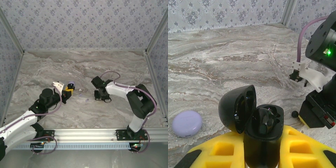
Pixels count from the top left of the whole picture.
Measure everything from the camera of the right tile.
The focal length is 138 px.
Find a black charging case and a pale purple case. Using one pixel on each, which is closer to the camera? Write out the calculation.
Black charging case: at (263, 138), depth ≈ 6.5 cm
Pale purple case: at (187, 123), depth ≈ 24.1 cm
Depths: 6.5 < 24.1
Closer: black charging case
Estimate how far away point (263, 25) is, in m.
0.712
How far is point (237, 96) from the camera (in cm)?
6.8
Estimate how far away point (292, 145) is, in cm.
6.8
